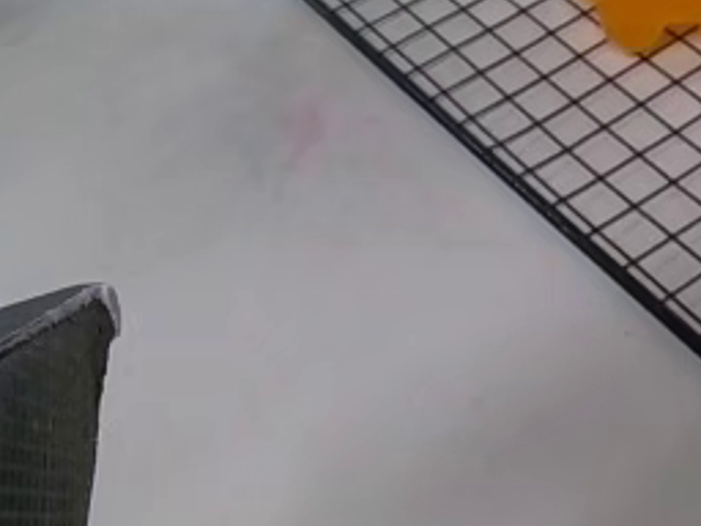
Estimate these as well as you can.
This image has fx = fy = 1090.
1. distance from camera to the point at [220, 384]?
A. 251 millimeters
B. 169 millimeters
A
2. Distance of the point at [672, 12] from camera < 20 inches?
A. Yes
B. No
A
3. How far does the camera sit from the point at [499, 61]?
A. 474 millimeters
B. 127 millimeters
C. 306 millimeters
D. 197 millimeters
C
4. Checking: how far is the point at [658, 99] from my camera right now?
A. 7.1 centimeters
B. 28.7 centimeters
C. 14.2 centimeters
B
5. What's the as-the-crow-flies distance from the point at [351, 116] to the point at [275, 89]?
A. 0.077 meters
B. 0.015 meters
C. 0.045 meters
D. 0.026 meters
D
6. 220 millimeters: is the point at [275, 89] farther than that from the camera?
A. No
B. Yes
B
